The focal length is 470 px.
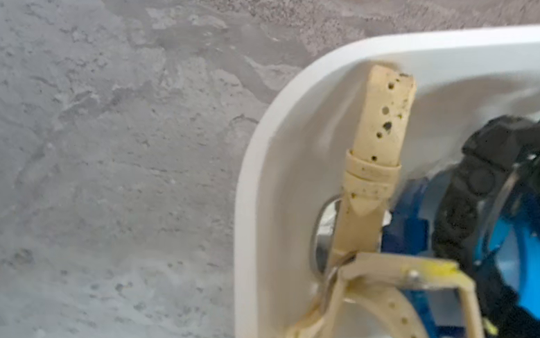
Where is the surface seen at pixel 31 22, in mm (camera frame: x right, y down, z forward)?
(-94, -58, 219)

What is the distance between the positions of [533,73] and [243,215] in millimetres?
107

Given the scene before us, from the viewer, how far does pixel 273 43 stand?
0.208m

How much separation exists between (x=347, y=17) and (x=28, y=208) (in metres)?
0.141

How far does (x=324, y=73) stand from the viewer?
0.137 meters

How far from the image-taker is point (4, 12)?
0.724ft

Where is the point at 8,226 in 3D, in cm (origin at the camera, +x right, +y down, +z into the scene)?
(-9.0, 1.7, 20.8)

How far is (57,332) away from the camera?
0.201 metres

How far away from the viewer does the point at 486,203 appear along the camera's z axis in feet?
0.436

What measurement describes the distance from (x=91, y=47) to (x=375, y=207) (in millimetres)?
141

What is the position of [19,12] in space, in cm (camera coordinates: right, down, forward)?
(-9.8, -6.2, 22.0)

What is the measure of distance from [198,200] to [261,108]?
4.2cm

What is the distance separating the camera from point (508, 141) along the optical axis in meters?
0.132

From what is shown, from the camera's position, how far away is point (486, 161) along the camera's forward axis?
134mm

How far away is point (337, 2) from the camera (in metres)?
0.208

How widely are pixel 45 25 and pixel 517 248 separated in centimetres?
20.7

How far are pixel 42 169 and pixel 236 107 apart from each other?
0.073m

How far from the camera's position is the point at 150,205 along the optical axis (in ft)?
0.668
